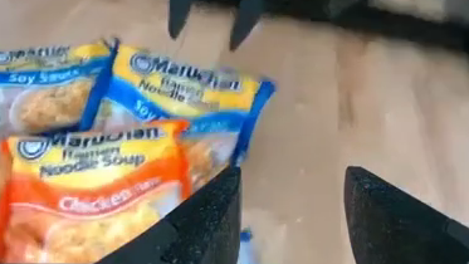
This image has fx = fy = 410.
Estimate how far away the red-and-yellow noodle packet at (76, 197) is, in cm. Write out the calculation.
Real span ≈ 11.7 cm
Edge pixels: (11, 205), (190, 185)
Apparent span = √((190 − 11)² + (205 − 185)²) = 180 px
Depth = focal length × real span / apparent span = 410 × 11.7 / 180 = 26.6 cm
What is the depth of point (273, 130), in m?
0.405
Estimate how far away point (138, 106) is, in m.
0.326
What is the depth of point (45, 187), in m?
0.263
